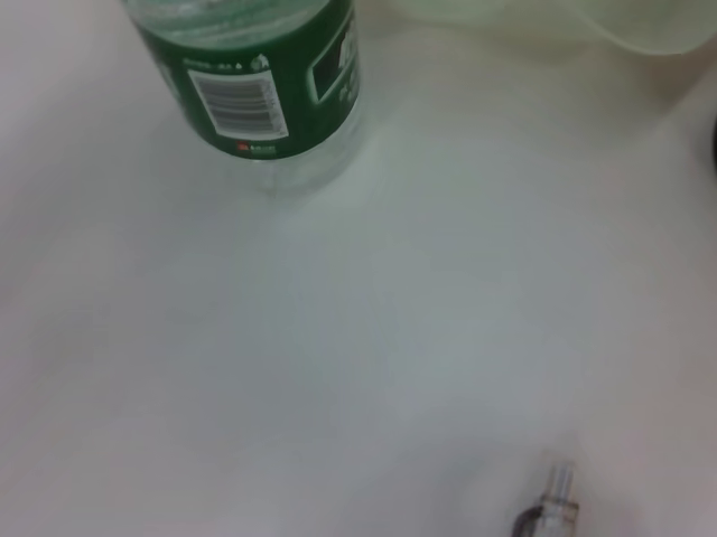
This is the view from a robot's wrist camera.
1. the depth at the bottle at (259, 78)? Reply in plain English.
In this image, the depth of the bottle at (259, 78) is roughly 16.8 centimetres.
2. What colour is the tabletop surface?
The surface is a pale greyish white.
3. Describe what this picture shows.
A clear bottle with a green label and a barcode stands on a pale surface, with pale green objects at the top edge and the tip of a pen-like object at the bottom.
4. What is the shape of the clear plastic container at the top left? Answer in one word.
Cylindrical
